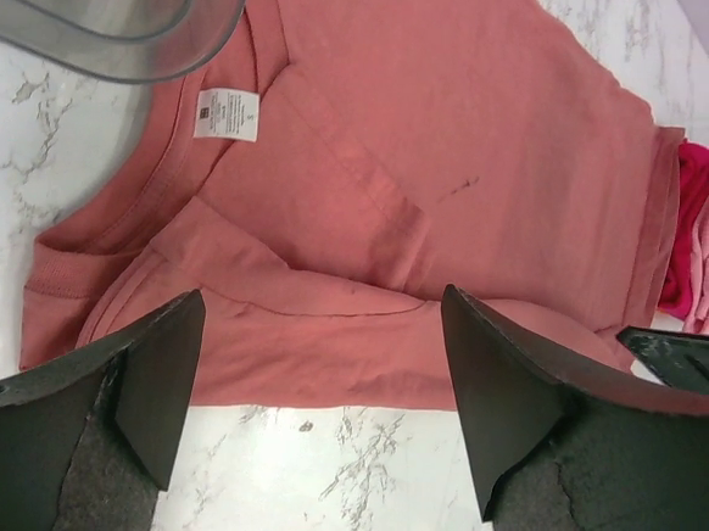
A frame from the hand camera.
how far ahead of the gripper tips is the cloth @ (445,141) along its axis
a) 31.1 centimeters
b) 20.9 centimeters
b
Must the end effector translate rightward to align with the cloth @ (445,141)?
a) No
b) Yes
b
